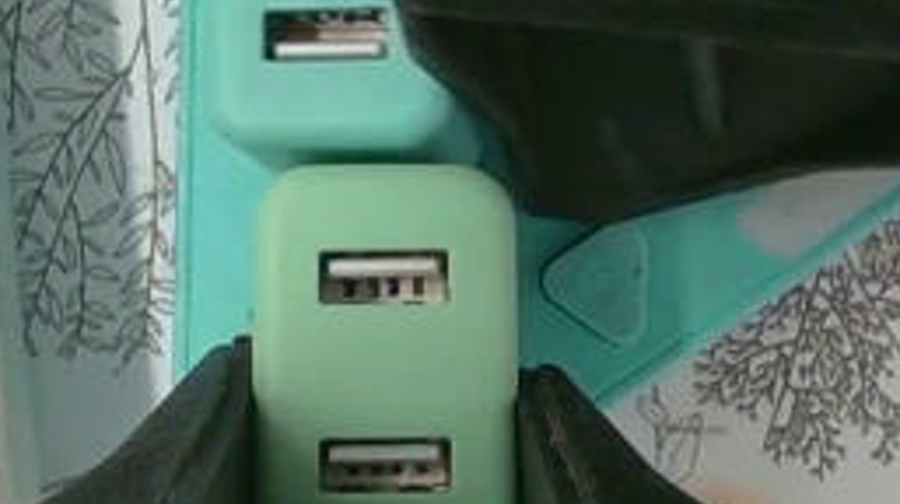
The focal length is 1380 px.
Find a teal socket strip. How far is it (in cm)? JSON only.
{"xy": [614, 302], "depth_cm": 17.5}
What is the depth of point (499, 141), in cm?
14.8
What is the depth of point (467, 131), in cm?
13.9
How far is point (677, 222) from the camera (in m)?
0.177
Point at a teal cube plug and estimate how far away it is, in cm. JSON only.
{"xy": [386, 260], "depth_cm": 13.3}
